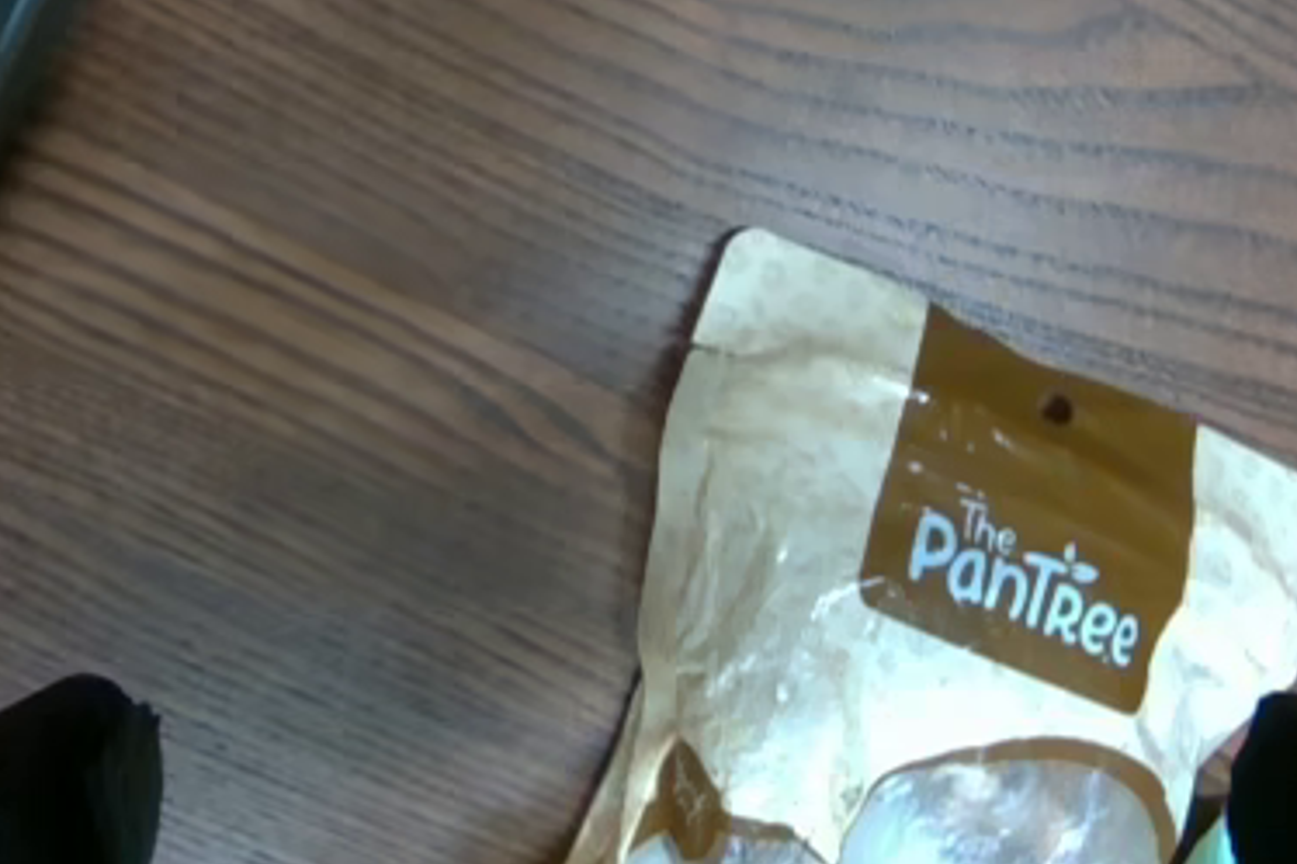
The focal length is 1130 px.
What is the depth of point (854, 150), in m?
0.237
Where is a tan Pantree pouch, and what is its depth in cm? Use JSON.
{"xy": [990, 574], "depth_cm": 21.4}
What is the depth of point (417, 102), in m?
0.228
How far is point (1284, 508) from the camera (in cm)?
25.0
